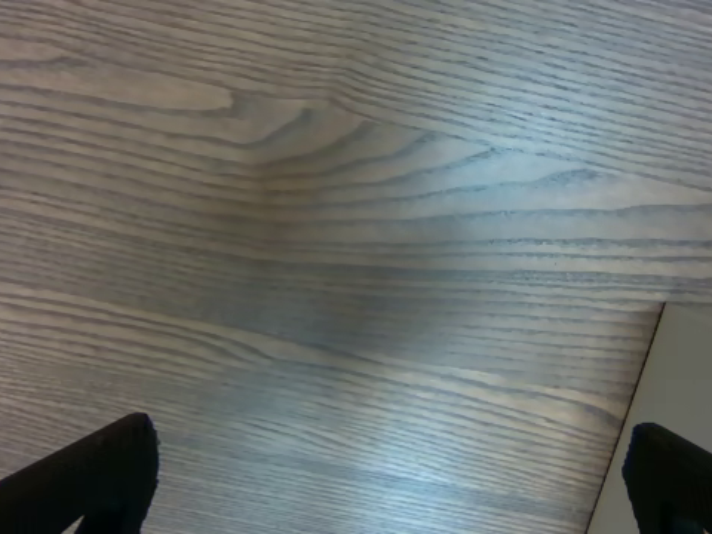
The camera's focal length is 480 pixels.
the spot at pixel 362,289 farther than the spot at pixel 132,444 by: 168mm
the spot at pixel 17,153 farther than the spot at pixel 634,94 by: 34mm
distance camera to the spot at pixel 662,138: 228mm
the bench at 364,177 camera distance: 245mm
